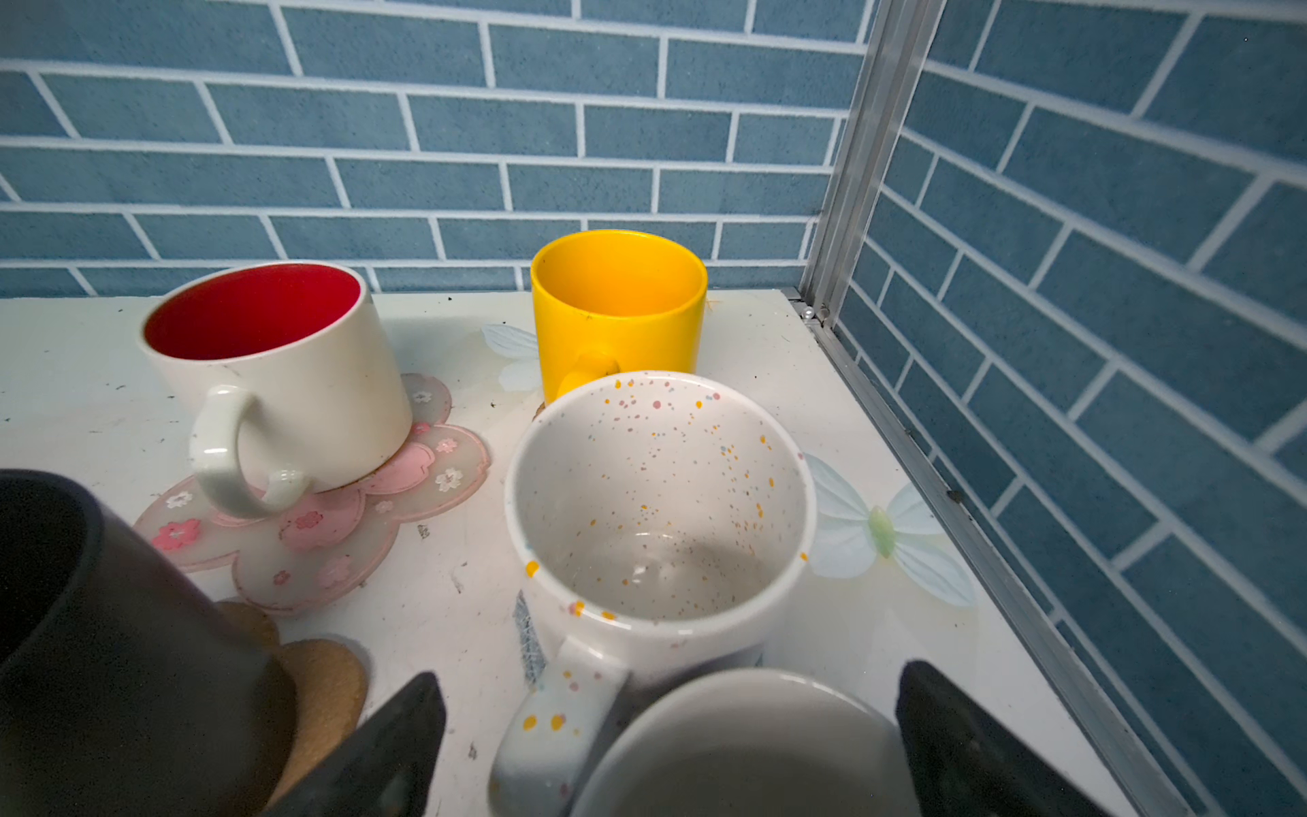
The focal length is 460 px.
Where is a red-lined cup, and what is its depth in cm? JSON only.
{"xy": [284, 382], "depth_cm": 19.3}
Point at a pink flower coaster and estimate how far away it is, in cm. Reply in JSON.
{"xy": [331, 546], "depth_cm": 21.9}
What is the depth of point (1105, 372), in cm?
24.0
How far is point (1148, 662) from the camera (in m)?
0.230
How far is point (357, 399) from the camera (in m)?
0.219
